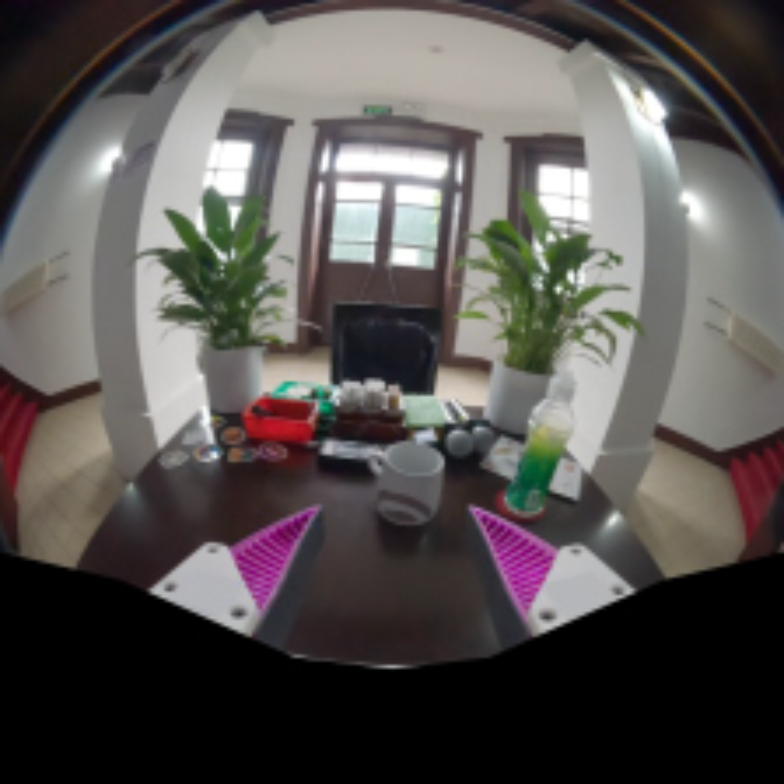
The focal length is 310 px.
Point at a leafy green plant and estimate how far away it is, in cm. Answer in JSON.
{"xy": [558, 316], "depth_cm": 62.2}
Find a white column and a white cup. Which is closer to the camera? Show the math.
White column: at (603, 442), depth ≈ 111.7 cm
White cup: at (414, 498), depth ≈ 39.2 cm
Compare the depths: 39.2 < 111.7
Closer to the camera: white cup
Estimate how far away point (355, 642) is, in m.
0.230
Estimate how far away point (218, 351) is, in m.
0.596
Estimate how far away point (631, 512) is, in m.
1.268
